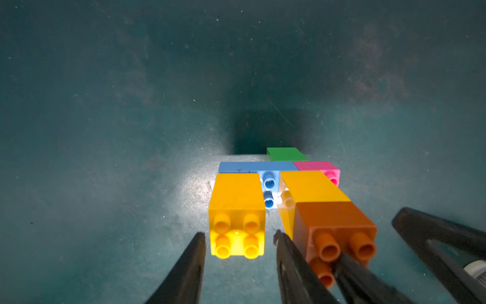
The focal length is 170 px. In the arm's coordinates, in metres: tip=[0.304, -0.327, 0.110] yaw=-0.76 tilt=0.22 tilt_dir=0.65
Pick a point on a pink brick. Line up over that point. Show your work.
Pink brick: at (323, 166)
Spot straight below the gripper: (240, 245)
Offset right in the image ≈ 0.066 m
Offset up in the image ≈ 0.026 m
Image right, in the arm's axes = (cos(yaw), sin(yaw)) = (cos(-0.76), sin(-0.76)) = (0.725, -0.689)
Image up, in the arm's axes = (-sin(yaw), cos(yaw)) = (0.689, 0.725)
Move = offset right * image right + offset up * image up = 0.066 * (0.725, -0.689) + 0.026 * (0.689, 0.725) = (0.066, -0.027) m
Goal = tip + move = (0.304, -0.327) + (0.066, -0.027) = (0.370, -0.354) m
Distance to move = sqrt(0.066^2 + (-0.027)^2) = 0.071 m
Lined up before the move (within 0.02 m)? 0.071 >= 0.02, so no
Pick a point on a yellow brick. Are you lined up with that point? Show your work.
Yellow brick: at (237, 204)
Spot straight below the gripper: (240, 245)
Offset right in the image ≈ -0.002 m
Offset up in the image ≈ 0.021 m
Image right, in the arm's axes = (cos(yaw), sin(yaw)) = (cos(-0.76), sin(-0.76)) = (0.725, -0.689)
Image up, in the arm's axes = (-sin(yaw), cos(yaw)) = (0.689, 0.725)
Move = offset right * image right + offset up * image up = -0.002 * (0.725, -0.689) + 0.021 * (0.689, 0.725) = (0.013, 0.017) m
Goal = tip + move = (0.304, -0.327) + (0.013, 0.017) = (0.317, -0.310) m
Distance to move = sqrt(0.013^2 + 0.017^2) = 0.021 m
Lined up (within 0.02 m)? 0.021 >= 0.02, so no
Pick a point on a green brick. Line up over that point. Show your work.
Green brick: at (277, 154)
Spot straight below the gripper: (240, 245)
Offset right in the image ≈ 0.037 m
Offset up in the image ≈ 0.027 m
Image right, in the arm's axes = (cos(yaw), sin(yaw)) = (cos(-0.76), sin(-0.76)) = (0.725, -0.689)
Image up, in the arm's axes = (-sin(yaw), cos(yaw)) = (0.689, 0.725)
Move = offset right * image right + offset up * image up = 0.037 * (0.725, -0.689) + 0.027 * (0.689, 0.725) = (0.045, -0.006) m
Goal = tip + move = (0.304, -0.327) + (0.045, -0.006) = (0.349, -0.333) m
Distance to move = sqrt(0.045^2 + (-0.006)^2) = 0.045 m
Lined up before the move (within 0.02 m)? 0.045 >= 0.02, so no
